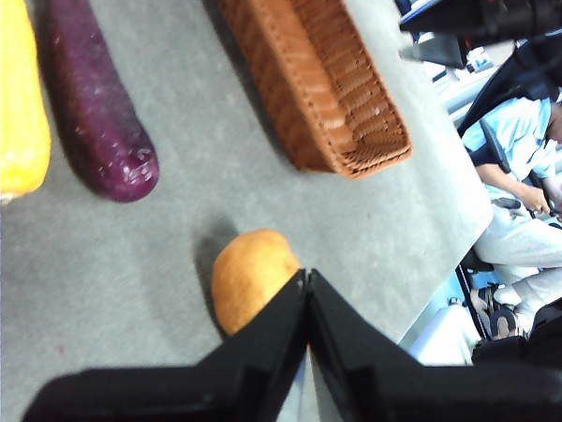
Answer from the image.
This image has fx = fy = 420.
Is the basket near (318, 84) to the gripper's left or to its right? right
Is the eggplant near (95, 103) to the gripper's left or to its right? left
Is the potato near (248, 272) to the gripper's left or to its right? left
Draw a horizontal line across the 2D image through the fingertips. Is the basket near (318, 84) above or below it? above
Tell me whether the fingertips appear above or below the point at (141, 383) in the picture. above
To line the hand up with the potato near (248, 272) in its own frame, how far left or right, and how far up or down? 35 mm to the left; 61 mm down
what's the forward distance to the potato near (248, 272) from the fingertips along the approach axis 110 mm
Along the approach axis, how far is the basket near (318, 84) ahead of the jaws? 382 mm
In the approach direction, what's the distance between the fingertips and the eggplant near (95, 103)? 125 mm
